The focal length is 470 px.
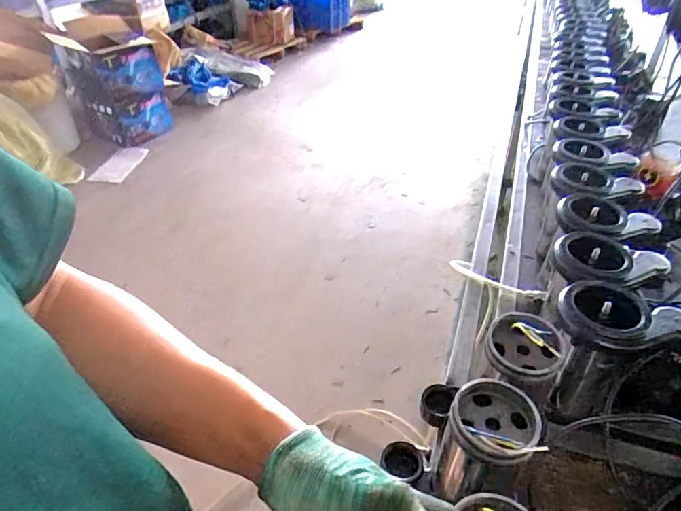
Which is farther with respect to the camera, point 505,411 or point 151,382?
point 505,411

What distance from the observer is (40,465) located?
0.229m

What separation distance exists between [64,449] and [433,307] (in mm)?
1826

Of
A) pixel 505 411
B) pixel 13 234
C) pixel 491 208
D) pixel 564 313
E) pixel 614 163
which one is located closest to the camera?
pixel 13 234

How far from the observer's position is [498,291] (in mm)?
918

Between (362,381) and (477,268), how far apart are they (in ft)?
3.019

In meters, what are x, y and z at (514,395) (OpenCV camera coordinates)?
(0.192, 0.153, 0.508)

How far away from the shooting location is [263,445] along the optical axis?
353mm

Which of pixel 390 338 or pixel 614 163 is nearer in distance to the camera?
pixel 614 163

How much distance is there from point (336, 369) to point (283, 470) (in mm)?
1538

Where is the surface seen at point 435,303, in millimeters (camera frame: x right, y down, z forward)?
(420, 210, 2060)

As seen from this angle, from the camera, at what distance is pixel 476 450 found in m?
0.456

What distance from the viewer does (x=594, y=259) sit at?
69.6 centimetres

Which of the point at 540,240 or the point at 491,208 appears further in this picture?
the point at 491,208

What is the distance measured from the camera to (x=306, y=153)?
2.922 meters

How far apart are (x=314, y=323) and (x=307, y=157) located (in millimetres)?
1160

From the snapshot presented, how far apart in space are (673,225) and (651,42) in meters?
1.167

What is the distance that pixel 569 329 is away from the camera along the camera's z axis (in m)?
0.599

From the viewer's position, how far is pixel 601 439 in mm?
656

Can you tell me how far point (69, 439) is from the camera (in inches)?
9.78

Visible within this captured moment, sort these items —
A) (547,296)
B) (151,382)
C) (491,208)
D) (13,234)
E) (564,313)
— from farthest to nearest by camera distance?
1. (491,208)
2. (547,296)
3. (564,313)
4. (151,382)
5. (13,234)

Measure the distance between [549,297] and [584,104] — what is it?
0.653 m

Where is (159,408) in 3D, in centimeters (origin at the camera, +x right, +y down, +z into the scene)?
(-13.6, 11.6, 37.0)
